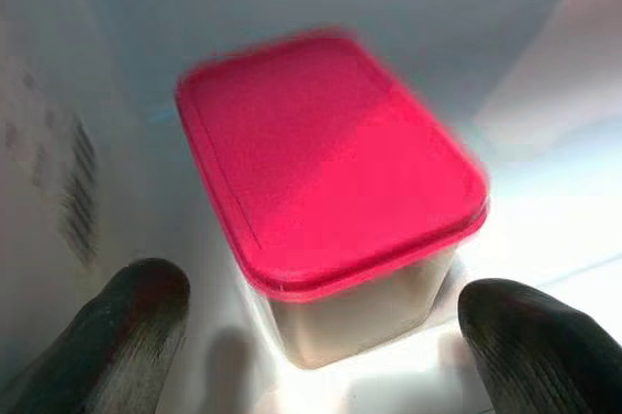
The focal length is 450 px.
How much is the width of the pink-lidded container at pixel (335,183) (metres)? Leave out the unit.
0.055
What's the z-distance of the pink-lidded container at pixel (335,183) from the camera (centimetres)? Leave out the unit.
9.9
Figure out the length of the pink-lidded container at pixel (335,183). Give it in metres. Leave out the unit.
0.095
